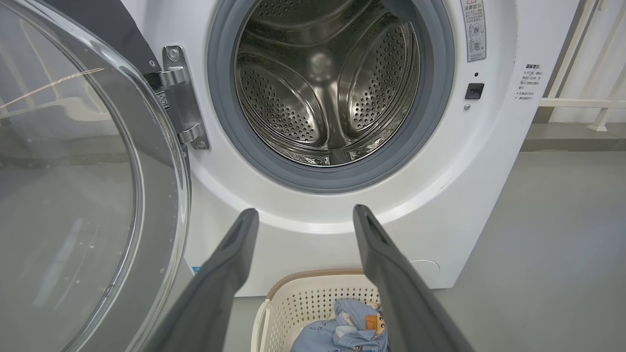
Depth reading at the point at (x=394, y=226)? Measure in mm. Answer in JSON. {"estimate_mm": 433}
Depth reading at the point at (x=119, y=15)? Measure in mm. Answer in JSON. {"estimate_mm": 211}
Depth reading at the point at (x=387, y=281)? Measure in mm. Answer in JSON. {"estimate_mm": 75}
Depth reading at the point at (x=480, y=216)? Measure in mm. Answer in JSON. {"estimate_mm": 426}
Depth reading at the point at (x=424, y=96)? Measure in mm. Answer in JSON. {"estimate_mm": 339}
